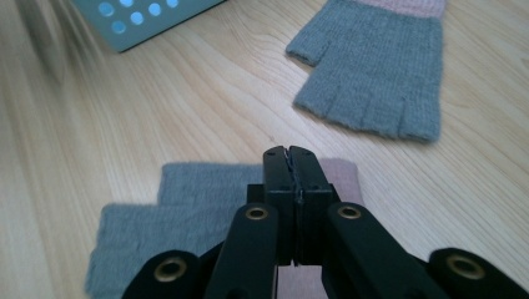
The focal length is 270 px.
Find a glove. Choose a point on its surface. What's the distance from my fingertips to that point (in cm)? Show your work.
Where the fingertips would meet: at (285, 165), depth ≈ 11.2 cm
Glove: at (369, 40), depth ≈ 19.6 cm
Forward = object depth − fingertip depth = 19.6 − 11.2 = 8.4 cm
Right of the fingertips ≈ 6.8 cm
Down from the fingertips ≈ -8.6 cm
Distance = √(forward² + right² + down²) = √(8.4² + 6.8² + (-8.6)²) = 13.8 cm
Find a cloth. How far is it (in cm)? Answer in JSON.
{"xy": [184, 223], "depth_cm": 15.4}
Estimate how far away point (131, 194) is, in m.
0.170
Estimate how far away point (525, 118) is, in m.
0.175
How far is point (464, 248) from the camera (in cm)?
14.6
